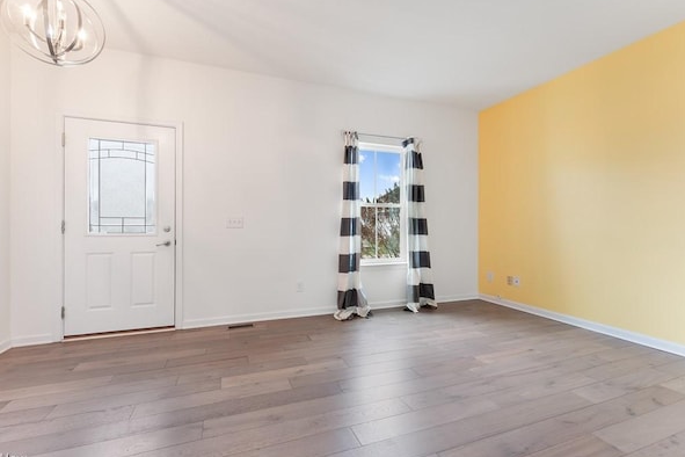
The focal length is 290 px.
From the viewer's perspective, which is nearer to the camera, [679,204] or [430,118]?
[679,204]

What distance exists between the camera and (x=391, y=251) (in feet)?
13.4

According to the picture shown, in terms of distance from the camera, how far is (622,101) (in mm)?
2880

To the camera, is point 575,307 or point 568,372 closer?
point 568,372

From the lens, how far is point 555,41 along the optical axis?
2.74 m

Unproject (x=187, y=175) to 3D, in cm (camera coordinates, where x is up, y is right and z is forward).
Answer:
(56, -165, 303)

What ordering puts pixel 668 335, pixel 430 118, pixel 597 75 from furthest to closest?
pixel 430 118, pixel 597 75, pixel 668 335

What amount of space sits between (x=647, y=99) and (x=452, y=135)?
1.96 metres

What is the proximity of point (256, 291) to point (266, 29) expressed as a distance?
2608mm

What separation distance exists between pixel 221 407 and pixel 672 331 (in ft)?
11.9

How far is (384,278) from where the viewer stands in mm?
3925

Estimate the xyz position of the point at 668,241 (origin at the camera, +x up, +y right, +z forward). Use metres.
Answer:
(-0.11, 2.80, 2.60)

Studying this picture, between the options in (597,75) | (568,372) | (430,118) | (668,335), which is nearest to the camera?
(568,372)

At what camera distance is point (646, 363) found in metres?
2.37

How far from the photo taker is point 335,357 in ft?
7.90

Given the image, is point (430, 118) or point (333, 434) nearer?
point (333, 434)

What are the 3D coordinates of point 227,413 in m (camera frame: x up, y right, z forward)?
(-1.06, -0.66, 1.66)

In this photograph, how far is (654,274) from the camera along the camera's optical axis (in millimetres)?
2685

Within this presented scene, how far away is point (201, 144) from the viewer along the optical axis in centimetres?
307

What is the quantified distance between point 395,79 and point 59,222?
375cm

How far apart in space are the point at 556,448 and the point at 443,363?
0.91m

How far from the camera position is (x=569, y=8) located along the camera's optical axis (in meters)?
2.32

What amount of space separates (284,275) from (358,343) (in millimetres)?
1209
